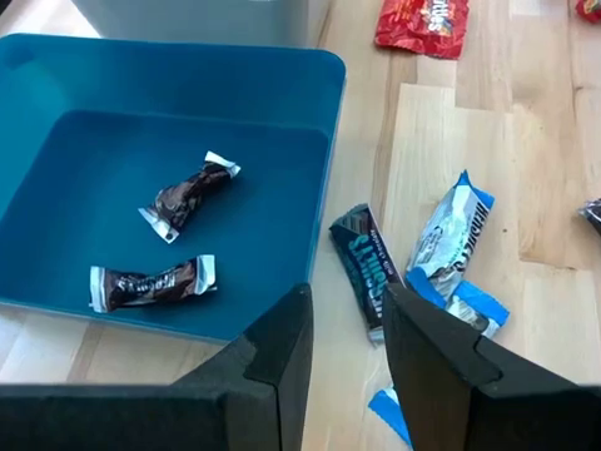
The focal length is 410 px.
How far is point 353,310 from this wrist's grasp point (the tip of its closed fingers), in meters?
0.144

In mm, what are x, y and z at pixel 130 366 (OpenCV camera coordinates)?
(-102, 85, 245)

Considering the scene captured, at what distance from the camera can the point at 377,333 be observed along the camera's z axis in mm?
235

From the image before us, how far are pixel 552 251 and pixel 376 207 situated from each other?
0.378 ft

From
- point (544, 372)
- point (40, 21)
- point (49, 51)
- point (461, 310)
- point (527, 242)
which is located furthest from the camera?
point (40, 21)

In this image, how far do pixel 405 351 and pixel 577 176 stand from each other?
0.857 ft

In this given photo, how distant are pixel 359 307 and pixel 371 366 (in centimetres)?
3.5

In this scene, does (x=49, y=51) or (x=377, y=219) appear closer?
(x=377, y=219)

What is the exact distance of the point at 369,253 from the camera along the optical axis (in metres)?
0.243

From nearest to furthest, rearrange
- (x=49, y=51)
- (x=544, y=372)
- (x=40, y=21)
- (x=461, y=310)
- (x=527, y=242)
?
(x=544, y=372), (x=461, y=310), (x=527, y=242), (x=49, y=51), (x=40, y=21)

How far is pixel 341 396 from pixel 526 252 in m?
0.147

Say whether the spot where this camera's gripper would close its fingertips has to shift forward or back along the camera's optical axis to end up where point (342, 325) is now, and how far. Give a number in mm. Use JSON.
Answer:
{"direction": "forward", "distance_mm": 135}

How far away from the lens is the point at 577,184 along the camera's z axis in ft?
0.890

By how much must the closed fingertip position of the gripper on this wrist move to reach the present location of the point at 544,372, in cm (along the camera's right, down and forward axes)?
(2.4, 0.2, -4.9)

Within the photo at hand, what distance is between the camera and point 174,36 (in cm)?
30.7

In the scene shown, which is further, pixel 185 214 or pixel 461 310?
pixel 185 214

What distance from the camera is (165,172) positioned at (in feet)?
1.012

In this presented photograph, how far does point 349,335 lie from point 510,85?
0.770 feet

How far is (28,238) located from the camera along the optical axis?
0.292m

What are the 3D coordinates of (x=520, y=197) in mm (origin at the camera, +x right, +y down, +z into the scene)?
(150, -19, 271)

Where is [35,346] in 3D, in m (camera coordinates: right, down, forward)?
(-0.166, 0.076, 0.257)

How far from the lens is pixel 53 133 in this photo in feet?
1.098

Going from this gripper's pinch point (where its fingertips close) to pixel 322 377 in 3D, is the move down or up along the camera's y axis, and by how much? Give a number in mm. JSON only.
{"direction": "down", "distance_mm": 67}

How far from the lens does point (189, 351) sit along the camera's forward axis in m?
0.246

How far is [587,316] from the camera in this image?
232 mm

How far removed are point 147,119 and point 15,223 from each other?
12.3 cm
